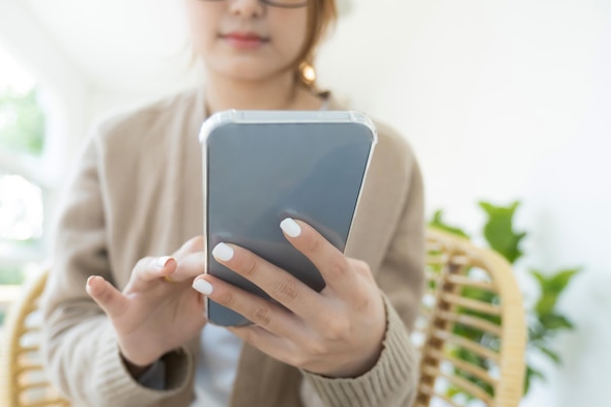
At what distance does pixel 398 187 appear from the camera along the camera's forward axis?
610 millimetres

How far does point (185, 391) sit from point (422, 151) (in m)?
1.75

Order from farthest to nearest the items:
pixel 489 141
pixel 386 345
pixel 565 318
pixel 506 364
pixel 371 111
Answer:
pixel 371 111
pixel 489 141
pixel 565 318
pixel 506 364
pixel 386 345

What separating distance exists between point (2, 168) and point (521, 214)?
2.35 metres

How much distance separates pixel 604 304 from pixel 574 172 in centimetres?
28

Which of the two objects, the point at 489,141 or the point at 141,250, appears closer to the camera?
the point at 141,250

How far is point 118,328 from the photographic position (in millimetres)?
393

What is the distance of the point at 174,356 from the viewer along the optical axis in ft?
1.57

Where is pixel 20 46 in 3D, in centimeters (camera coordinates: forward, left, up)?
(226, 132, 73)

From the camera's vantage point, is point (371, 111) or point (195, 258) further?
point (371, 111)

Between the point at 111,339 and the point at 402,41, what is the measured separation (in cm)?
231

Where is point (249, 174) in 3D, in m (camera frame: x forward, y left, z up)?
(0.25, 0.03, 0.01)

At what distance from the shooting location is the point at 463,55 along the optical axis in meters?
1.70

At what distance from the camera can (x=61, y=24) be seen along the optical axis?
247 centimetres

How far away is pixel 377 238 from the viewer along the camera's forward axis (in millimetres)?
591

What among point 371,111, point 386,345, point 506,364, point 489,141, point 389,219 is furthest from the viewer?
point 371,111

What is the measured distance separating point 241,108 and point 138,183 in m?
0.16

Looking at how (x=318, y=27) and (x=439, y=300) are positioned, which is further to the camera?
(x=439, y=300)

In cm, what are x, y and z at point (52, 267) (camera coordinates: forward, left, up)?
(58, 30, -8)

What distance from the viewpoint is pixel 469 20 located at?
1.68 meters

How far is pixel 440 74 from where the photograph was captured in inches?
75.5

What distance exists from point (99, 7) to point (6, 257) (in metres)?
1.31

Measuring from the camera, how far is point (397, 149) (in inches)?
24.7
